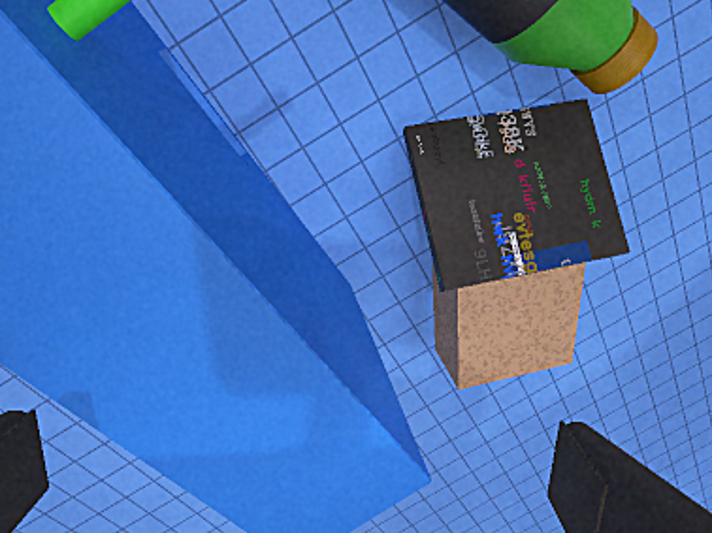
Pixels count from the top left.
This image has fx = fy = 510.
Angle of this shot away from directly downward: 29°
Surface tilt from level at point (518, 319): 0°
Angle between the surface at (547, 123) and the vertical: 53°
